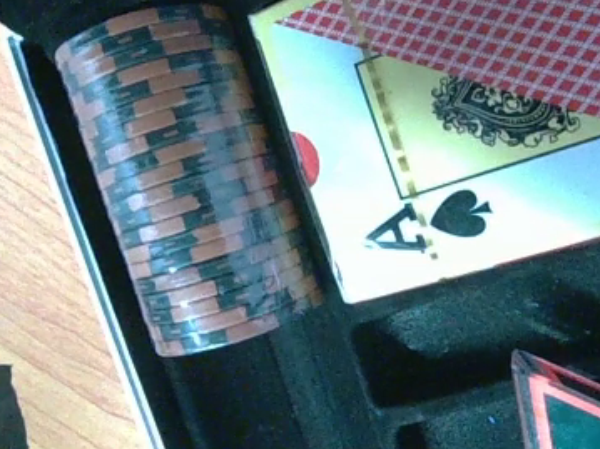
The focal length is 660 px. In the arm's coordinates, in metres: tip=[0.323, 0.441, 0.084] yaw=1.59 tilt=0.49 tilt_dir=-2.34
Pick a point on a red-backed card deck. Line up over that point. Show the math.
Red-backed card deck: at (533, 69)
Where the gripper would land: (403, 306)
Gap right in the image ≈ 0.025 m
Gap up in the image ≈ 0.049 m
Image right, in the arm's axes = (cos(yaw), sin(yaw)) = (cos(1.59), sin(1.59)) = (-0.019, 1.000)
Image up, in the arm's axes = (-sin(yaw), cos(yaw)) = (-1.000, -0.019)
Move = gap right × image right + gap up × image up = 0.025 × (-0.019, 1.000) + 0.049 × (-1.000, -0.019) = (-0.049, 0.024) m
Goal = tip + move = (0.323, 0.441) + (-0.049, 0.024) = (0.274, 0.465) m
Length of the move = √((-0.049)² + 0.024²) = 0.055 m
Lined up before the move (within 0.02 m)? 0.055 ≥ 0.02, so no
